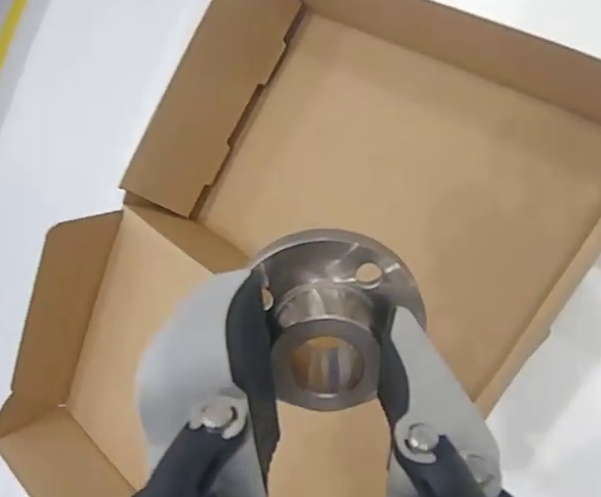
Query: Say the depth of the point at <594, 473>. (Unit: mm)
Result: The point at <594, 473> appears at a camera distance of 269 mm.
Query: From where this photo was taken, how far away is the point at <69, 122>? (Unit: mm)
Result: The camera sees the point at <69, 122> at a depth of 1304 mm.
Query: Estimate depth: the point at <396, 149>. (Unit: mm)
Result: In camera coordinates, the point at <396, 149> has a depth of 365 mm.
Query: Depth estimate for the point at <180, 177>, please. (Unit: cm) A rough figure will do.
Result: The point at <180, 177> sits 41 cm from the camera.
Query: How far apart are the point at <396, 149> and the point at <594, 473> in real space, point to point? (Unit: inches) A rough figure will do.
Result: The actual distance between the point at <396, 149> and the point at <594, 473> is close to 10 in.
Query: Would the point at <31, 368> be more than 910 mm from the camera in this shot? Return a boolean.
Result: false
